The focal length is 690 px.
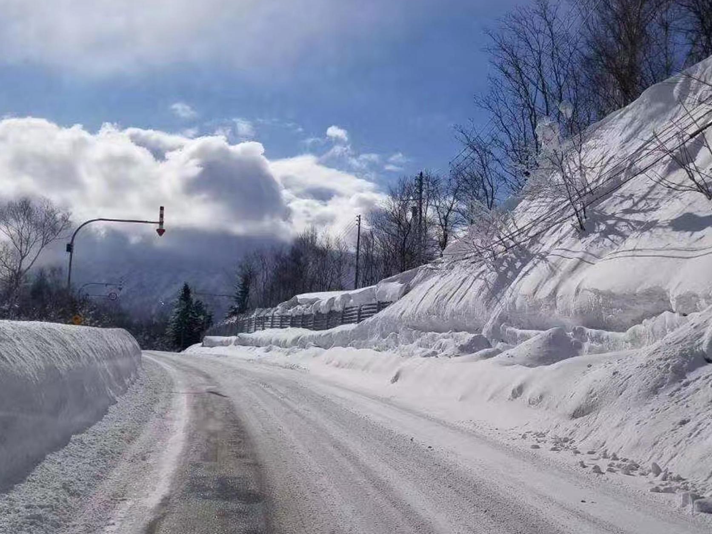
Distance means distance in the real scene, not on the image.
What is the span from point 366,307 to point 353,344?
408 cm

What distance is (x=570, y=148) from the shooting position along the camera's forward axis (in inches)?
820

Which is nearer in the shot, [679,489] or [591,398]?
[679,489]

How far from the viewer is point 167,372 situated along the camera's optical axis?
75.7ft

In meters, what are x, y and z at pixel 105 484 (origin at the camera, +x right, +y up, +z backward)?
(-2.41, -2.11, -6.91)

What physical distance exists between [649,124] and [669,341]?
14.6m

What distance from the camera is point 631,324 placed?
548 inches

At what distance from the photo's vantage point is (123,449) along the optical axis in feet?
28.7

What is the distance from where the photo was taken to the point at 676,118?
20203 mm

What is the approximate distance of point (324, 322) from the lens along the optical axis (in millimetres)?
40431

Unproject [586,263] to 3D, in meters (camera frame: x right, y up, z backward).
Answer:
(5.94, 0.09, -17.30)

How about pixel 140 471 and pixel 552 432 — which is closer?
pixel 140 471

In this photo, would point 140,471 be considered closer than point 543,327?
Yes

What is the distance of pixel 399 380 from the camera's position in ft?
62.0

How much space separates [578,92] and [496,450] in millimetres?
25465

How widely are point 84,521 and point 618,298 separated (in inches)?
456

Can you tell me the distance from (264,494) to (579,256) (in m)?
13.6

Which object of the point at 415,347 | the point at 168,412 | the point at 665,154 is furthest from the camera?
the point at 415,347

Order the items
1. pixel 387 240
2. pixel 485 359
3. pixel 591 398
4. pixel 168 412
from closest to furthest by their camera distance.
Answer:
pixel 591 398, pixel 168 412, pixel 485 359, pixel 387 240

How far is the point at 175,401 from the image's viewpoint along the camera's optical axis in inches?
573

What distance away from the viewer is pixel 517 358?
14.3 m

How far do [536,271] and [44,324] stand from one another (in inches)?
515

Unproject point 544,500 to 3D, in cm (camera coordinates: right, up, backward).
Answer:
(177, -218, -632)
